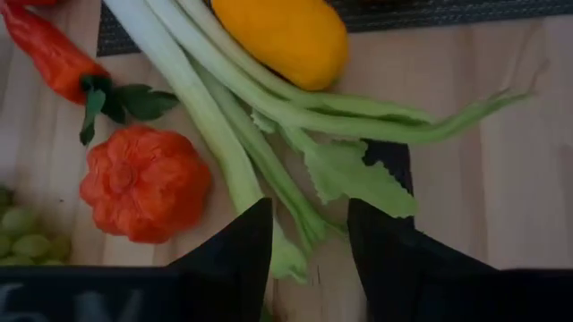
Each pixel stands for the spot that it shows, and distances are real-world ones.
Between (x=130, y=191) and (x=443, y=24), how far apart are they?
0.803 feet

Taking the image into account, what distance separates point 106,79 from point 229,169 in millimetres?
116

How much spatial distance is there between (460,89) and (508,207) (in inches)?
3.38

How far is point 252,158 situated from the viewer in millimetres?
207

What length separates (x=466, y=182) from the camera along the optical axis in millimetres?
195

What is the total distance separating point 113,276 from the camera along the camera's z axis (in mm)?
35

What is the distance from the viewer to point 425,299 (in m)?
0.060

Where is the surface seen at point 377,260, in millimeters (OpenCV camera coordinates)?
(25, 28, 82)

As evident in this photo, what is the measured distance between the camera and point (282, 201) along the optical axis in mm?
205

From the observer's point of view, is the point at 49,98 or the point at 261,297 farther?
the point at 49,98

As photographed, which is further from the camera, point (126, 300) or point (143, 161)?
point (143, 161)

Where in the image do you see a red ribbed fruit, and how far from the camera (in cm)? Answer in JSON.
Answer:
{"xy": [142, 182], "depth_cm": 16.9}

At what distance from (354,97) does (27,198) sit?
0.906 feet

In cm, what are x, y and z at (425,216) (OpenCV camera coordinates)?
(9.3, 3.5, 19.5)

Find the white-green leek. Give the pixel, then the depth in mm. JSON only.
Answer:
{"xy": [206, 116], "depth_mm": 202}

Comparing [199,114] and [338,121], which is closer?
[338,121]

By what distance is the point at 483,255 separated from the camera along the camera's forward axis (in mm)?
186

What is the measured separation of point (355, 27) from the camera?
0.731 feet

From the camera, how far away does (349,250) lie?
19.8 centimetres
